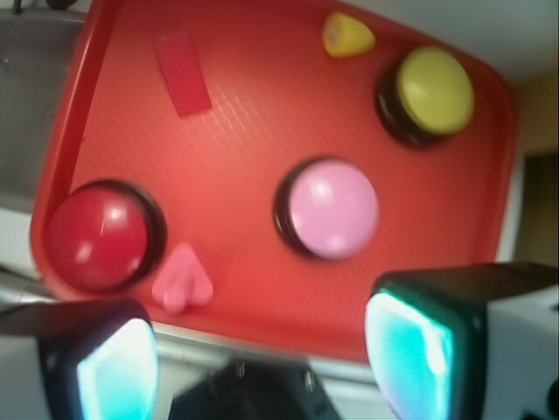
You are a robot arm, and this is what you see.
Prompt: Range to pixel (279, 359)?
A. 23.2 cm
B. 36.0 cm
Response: A

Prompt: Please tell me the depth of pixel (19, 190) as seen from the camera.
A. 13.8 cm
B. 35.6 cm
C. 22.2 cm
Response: C

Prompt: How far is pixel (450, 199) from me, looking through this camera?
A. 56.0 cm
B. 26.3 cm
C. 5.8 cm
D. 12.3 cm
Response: B

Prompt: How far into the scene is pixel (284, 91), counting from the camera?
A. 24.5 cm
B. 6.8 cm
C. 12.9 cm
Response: A

